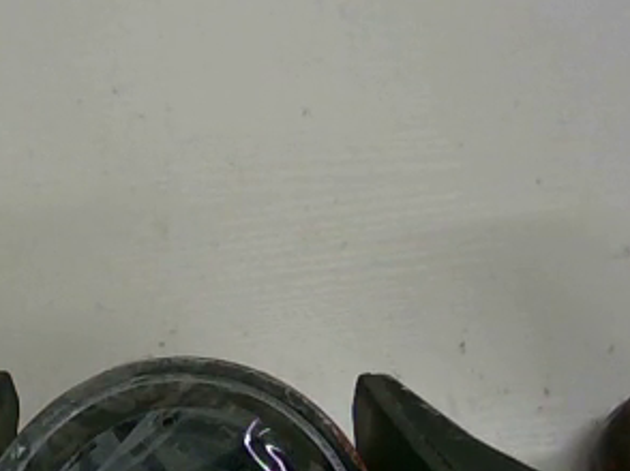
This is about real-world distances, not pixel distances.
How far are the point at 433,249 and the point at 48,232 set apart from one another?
14.0cm

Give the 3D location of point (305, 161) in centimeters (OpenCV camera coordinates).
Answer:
(-0.4, -2.8, 32.5)

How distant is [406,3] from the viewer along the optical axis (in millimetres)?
376

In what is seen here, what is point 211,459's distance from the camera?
125 mm

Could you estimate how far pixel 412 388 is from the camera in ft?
0.93

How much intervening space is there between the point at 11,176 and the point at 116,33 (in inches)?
3.20

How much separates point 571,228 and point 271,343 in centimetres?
12.4

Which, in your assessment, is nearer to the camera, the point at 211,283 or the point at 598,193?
the point at 211,283

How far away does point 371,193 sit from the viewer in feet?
1.05

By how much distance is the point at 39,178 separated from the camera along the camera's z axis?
30.4 cm

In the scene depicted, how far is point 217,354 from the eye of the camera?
278mm

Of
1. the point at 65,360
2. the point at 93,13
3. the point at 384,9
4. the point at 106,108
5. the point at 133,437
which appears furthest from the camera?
the point at 384,9

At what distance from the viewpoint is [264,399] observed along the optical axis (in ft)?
0.43

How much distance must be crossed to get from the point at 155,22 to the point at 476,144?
141 mm

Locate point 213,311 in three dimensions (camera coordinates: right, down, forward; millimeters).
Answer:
(-35, 26, 286)

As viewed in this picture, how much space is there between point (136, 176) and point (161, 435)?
0.648 ft

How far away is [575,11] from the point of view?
1.270 feet

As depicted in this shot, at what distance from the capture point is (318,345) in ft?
0.94

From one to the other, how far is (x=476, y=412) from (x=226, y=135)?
0.14 m

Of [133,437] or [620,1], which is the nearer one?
[133,437]

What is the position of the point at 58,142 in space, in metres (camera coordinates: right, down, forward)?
(-0.098, -0.036, 0.313)

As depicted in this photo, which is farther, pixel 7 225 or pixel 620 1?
pixel 620 1

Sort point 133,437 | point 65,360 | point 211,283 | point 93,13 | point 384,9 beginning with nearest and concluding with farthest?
point 133,437 → point 65,360 → point 211,283 → point 93,13 → point 384,9
